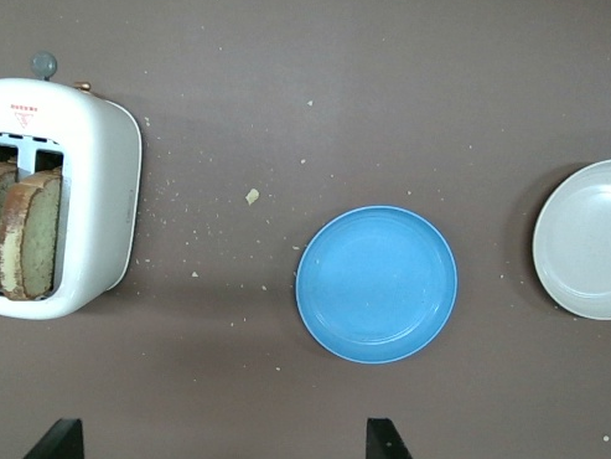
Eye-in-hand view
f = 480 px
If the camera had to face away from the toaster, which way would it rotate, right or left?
Right.
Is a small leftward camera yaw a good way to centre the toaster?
Yes.
